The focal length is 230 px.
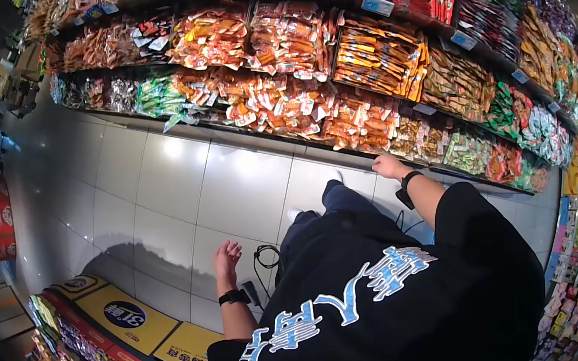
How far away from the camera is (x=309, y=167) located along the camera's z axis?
1496mm

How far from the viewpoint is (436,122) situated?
0.839 metres

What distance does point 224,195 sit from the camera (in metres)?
1.774

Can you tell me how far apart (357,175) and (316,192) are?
12.32 inches

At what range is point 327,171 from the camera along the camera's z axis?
1.466 meters

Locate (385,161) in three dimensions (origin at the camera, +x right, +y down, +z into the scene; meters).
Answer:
(0.290, -0.054, 0.641)

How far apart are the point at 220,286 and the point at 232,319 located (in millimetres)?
101

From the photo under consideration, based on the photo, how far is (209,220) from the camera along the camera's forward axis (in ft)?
5.210

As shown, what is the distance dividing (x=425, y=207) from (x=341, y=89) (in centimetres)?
55.5

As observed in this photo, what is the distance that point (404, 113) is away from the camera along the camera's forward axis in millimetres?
851

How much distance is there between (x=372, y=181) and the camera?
1.549 metres

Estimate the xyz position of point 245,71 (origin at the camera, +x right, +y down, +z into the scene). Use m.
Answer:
(-0.165, -0.406, 0.778)

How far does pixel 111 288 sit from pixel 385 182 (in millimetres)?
2600

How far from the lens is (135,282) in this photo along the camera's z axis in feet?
5.041

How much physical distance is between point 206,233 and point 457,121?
1.708m

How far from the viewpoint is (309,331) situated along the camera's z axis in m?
0.225

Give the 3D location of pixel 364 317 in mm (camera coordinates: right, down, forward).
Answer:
(76, 144, 197)
